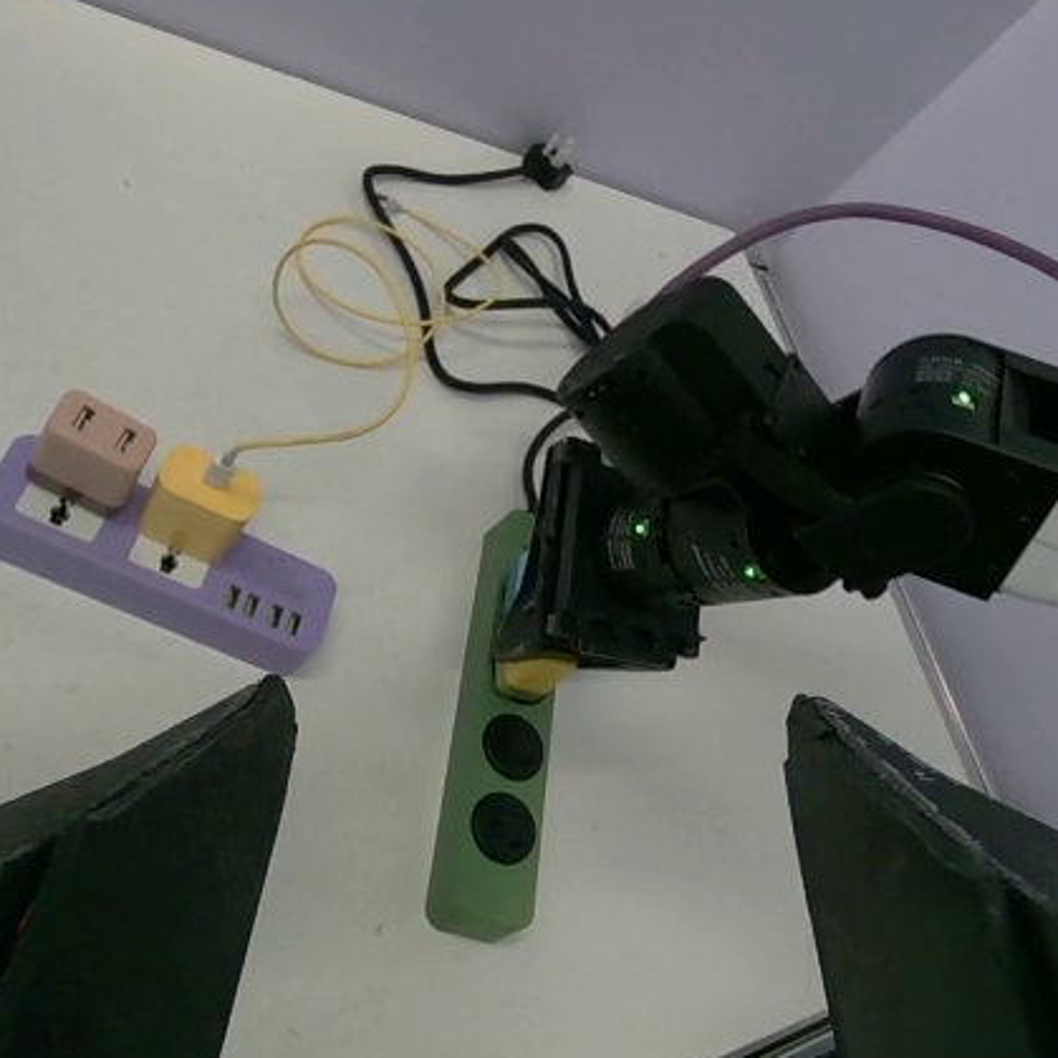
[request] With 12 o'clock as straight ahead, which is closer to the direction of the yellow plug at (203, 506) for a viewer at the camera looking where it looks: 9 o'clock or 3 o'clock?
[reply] 9 o'clock.
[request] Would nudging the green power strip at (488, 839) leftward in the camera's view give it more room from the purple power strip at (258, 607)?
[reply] No.
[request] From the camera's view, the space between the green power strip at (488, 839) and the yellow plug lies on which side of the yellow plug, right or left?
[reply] Right.
